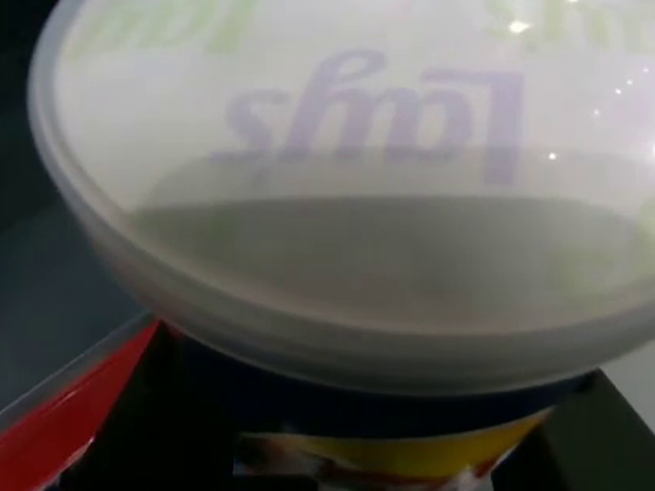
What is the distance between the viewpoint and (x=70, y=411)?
264 mm

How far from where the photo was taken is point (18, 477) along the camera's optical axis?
251 mm

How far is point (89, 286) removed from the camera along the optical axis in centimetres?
31.9

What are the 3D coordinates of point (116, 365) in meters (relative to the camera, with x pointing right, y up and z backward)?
(-0.116, -0.066, -0.277)

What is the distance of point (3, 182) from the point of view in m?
0.40

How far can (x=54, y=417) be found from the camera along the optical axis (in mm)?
261

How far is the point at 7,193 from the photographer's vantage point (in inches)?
15.18

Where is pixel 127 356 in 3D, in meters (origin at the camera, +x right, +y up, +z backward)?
(-0.112, -0.062, -0.281)

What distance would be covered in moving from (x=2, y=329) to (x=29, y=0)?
299 millimetres

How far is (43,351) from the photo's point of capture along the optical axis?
28.8cm

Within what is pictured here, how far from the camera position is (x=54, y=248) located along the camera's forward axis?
343 mm
